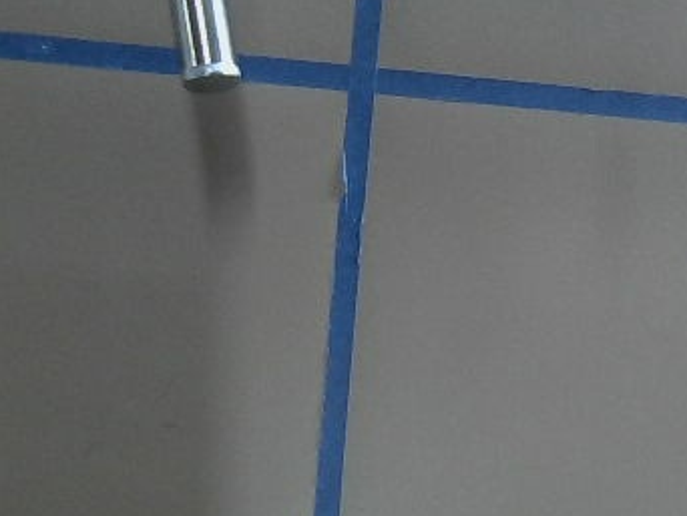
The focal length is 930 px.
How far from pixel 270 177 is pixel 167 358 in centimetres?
8.0

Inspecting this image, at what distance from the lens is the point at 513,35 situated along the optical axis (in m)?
0.36

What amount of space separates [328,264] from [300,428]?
0.214 feet

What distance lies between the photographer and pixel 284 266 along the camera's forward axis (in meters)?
0.36

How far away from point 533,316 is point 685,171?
3.26 inches

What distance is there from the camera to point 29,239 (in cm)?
36.8

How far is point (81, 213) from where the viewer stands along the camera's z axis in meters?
0.37

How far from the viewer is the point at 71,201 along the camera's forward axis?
367mm

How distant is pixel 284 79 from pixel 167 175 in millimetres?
58

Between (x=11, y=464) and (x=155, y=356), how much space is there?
0.227ft

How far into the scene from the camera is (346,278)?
0.36 metres

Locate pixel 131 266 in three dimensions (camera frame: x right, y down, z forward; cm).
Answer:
(-8.0, 0.3, 36.6)

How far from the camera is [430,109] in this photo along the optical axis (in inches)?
14.20

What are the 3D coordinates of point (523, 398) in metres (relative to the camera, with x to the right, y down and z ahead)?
(0.071, 0.055, 0.359)

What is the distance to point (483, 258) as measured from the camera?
1.181 feet

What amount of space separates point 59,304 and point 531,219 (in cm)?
18.4

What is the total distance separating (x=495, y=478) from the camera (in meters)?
0.36

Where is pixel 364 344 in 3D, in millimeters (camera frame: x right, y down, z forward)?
(8, 34, 362)
